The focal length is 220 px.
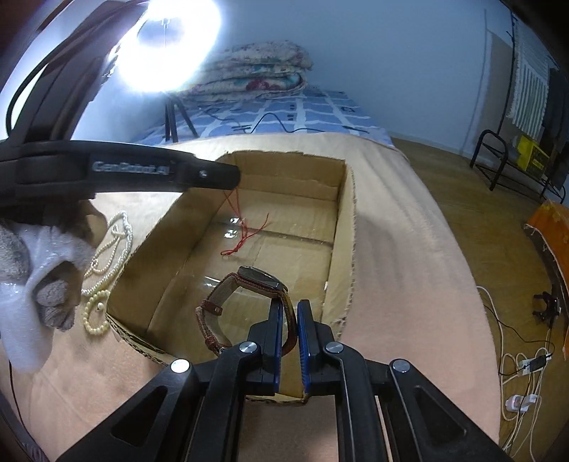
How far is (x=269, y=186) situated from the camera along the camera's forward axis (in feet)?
0.992

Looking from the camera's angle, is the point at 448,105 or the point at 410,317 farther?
the point at 448,105

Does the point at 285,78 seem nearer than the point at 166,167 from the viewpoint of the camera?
No

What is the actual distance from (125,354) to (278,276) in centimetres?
18.4

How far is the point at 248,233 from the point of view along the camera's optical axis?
9.95 inches

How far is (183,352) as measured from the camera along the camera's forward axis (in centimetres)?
16.1

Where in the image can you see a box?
[343,248]

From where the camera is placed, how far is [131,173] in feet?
0.204

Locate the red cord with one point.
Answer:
[245,231]

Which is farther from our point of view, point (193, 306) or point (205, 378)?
point (193, 306)

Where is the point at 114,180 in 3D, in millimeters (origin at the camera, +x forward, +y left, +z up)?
(58, 62, 24)

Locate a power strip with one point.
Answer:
[530,366]

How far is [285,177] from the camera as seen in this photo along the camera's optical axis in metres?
0.291

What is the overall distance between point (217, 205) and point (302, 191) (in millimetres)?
118

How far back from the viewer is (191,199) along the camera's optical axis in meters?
0.227

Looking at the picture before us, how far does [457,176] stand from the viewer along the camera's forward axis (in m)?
1.073

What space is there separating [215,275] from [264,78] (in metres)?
1.034

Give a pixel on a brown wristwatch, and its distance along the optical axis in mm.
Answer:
[261,277], 121 mm

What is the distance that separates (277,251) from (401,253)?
14.7 centimetres

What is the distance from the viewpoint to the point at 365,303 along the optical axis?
0.198 m

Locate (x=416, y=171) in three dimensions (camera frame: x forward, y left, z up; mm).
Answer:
(1051, -756, 442)
